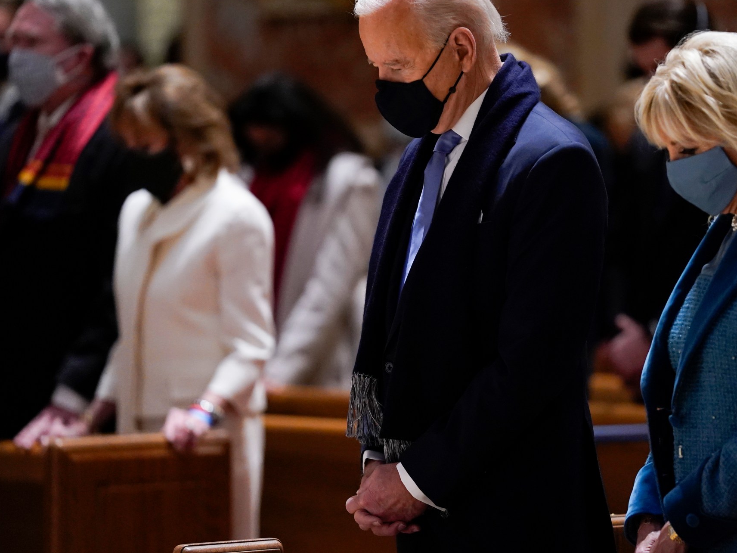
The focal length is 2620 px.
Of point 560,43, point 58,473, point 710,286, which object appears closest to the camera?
point 710,286

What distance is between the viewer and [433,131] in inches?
197

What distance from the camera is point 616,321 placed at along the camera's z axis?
9.50 metres

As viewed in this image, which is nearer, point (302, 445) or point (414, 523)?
point (414, 523)

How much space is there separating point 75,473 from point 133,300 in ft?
2.63

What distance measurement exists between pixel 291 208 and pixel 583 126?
68.0 inches

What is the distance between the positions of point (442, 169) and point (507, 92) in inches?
8.1

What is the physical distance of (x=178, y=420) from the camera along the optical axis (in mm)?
7146

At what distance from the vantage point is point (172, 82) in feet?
25.3

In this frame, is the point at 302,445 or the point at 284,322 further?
the point at 284,322

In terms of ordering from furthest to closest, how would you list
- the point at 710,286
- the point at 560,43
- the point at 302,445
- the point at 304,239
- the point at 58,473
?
1. the point at 560,43
2. the point at 304,239
3. the point at 302,445
4. the point at 58,473
5. the point at 710,286

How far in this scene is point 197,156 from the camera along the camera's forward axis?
7.66m

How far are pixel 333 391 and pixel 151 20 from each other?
65.9 feet

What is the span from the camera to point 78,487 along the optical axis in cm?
688

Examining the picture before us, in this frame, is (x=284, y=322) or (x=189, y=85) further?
(x=284, y=322)

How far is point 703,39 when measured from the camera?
4612 mm

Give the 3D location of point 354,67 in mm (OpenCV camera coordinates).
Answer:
(-89, -1370, 17184)

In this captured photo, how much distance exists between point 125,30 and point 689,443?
2228cm

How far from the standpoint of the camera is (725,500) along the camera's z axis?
429 cm

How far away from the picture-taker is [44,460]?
6920mm

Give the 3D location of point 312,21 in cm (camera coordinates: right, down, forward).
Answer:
(-38, -170, 1750)

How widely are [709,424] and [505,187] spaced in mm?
557

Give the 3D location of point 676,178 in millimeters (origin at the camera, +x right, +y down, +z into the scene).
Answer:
(537, -171, 4559)
